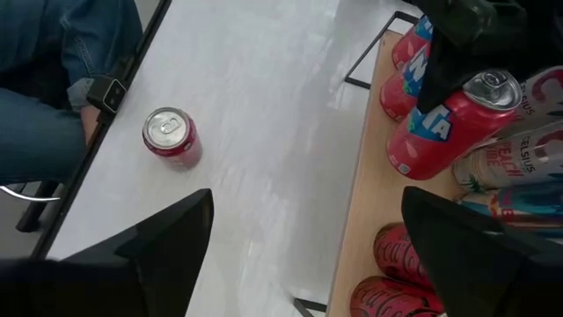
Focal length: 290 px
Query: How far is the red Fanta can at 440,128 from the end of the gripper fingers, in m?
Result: The Euclidean distance from the gripper fingertips to the red Fanta can at 440,128 is 0.191 meters.
